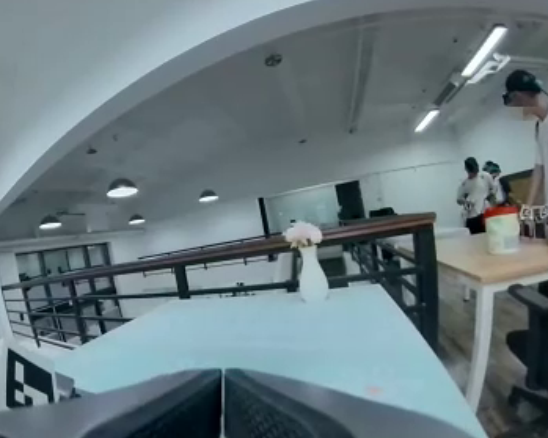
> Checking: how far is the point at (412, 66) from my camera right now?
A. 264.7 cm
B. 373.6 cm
B.
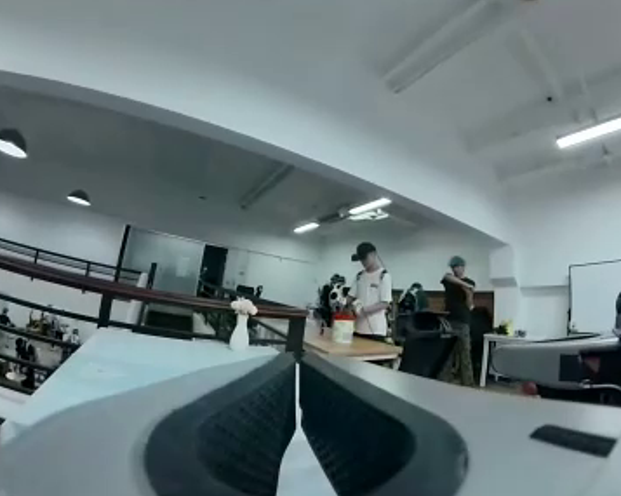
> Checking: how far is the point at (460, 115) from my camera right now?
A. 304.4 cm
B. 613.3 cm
A.
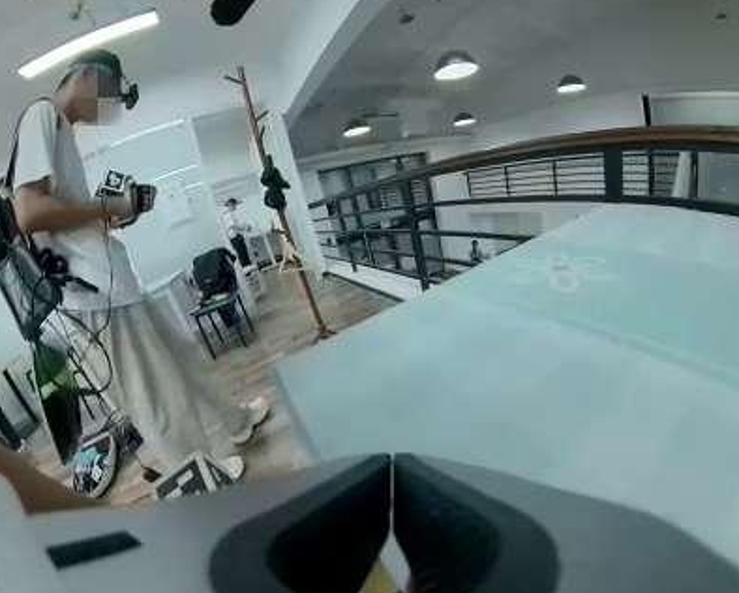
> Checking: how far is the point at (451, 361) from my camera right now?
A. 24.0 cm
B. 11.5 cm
A.
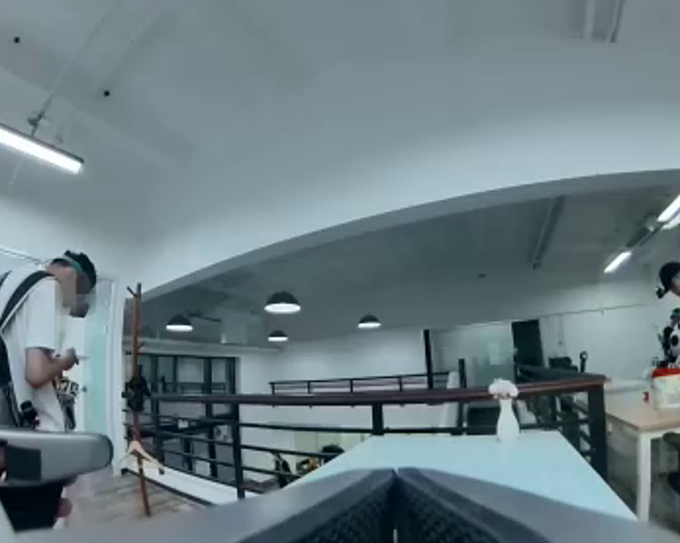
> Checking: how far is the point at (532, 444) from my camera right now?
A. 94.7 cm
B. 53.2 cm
A.
